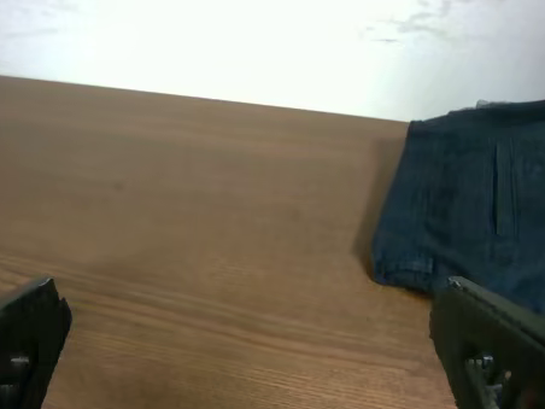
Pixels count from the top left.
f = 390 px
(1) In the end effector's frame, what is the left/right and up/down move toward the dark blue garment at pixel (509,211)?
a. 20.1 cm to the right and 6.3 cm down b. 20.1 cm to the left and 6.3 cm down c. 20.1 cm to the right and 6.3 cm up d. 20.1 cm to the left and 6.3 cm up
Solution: a. 20.1 cm to the right and 6.3 cm down
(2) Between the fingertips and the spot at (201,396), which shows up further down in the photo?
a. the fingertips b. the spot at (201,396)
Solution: b. the spot at (201,396)
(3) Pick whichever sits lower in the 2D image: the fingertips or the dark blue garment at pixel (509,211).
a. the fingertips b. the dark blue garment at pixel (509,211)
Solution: a. the fingertips
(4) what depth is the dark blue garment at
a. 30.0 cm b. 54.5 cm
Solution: a. 30.0 cm
